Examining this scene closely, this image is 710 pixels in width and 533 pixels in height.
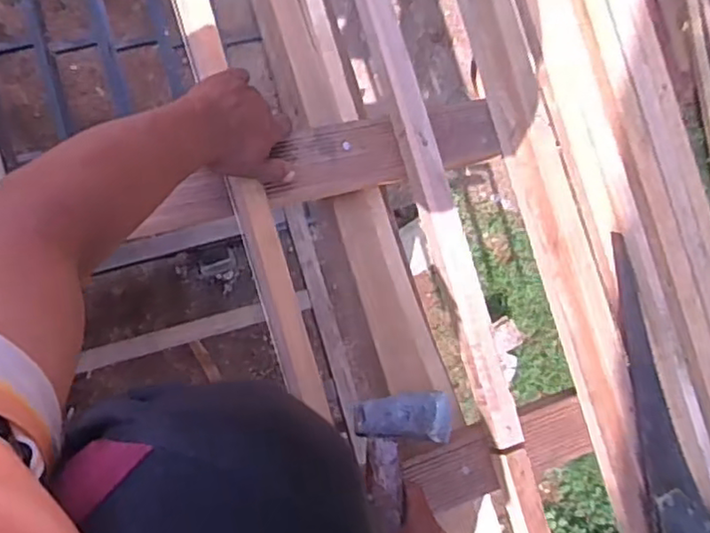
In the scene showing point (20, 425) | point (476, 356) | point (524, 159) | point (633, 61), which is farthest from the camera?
point (633, 61)

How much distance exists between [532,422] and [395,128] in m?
0.43

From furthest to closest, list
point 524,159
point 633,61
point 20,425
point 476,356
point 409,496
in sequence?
1. point 633,61
2. point 524,159
3. point 476,356
4. point 409,496
5. point 20,425

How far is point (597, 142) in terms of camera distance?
2.766 feet

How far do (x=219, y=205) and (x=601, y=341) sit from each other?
47.9 cm

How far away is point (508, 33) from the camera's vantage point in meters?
0.82

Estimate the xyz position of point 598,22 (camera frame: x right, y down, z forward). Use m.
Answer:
(0.305, -0.305, 0.860)

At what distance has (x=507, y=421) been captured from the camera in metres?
0.72

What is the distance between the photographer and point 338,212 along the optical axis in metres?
0.78

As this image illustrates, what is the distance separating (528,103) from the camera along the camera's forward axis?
0.82 metres

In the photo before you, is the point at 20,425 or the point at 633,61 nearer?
the point at 20,425

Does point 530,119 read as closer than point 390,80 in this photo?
No

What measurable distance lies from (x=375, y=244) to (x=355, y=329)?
0.11 m

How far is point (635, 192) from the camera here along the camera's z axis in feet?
2.78

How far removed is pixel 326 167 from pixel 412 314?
206 millimetres

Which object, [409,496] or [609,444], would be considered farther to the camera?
[609,444]

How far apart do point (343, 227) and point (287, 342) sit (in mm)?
187

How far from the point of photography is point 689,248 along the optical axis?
87.1 centimetres

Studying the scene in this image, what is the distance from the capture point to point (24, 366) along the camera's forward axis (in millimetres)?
236

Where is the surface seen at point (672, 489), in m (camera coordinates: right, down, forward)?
(0.380, 0.268, 0.790)

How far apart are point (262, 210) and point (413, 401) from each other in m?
0.25

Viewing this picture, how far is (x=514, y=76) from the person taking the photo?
815 millimetres

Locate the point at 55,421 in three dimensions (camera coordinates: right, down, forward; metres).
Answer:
(-0.115, 0.059, 0.239)
